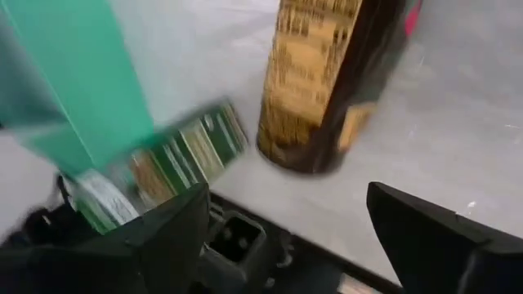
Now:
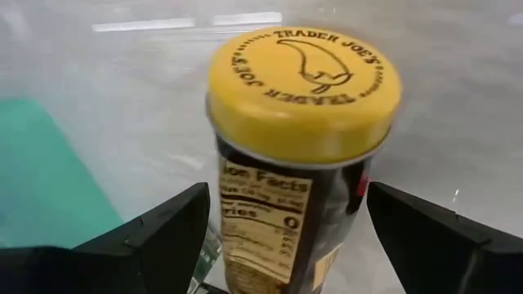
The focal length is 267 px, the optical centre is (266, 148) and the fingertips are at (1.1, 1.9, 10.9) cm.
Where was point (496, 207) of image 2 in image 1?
out of view
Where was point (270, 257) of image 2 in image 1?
[309, 90]
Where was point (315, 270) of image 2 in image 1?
[345, 118]
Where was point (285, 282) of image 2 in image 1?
[317, 123]
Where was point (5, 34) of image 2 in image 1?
out of view
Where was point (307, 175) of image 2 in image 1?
out of view
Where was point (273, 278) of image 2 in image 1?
[306, 119]
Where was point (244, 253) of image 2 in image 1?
[285, 89]
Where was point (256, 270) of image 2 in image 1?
[291, 112]
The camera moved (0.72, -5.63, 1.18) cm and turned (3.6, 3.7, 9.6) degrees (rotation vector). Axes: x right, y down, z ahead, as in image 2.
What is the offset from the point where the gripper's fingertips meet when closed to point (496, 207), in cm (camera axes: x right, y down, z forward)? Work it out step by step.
Same point in image 1: out of view, so can't triangulate
Depth by eye ≈ 10.2 cm
Right of the camera = (x − centre x) × depth / focal length = (496 − 266) × 10.2 / 267 = 8.8 cm
Down from the camera = (y − centre y) × depth / focal length = (207 − 148) × 10.2 / 267 = 2.3 cm
From the fingertips = (right, down, depth) − fingertips = (8.8, 2.3, 10.2) − (1.1, 1.9, 10.9) = (7.7, 0.4, -0.7) cm
Is that point where the fingertips would close? no
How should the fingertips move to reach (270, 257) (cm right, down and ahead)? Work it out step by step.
Same point in image 1: (309, 90)
Lens distortion: small
Without the rotation = (309, 90) rotated by (-3.6, -3.7, -9.6) degrees = (282, 103)
Parallax in y = 103 − 257 = -154 px
Pixels from centre = 103 − 148 = -45 px
Depth = (focal length × move down − pixels from centre × move ahead) / parallax = (267 × (-5.63) − (-45) × 1.18) / (-154) = (-1503.21 − (-53.1)) / (-154) = -1450.11 / (-154) = 9.4 cm
Right of the camera = (x − centre x) × depth / focal length = (270 − 266) × 9.4 / 267 = 0.1 cm
Down from the camera = (y − centre y) × depth / focal length = (257 − 148) × 9.4 / 267 = 3.8 cm
From the fingertips = (right, down, depth) − fingertips = (0.1, 3.8, 9.4) − (1.1, 1.9, 10.9) = (-1.0, 1.9, -1.5) cm
Is that point where the fingertips would close? maybe
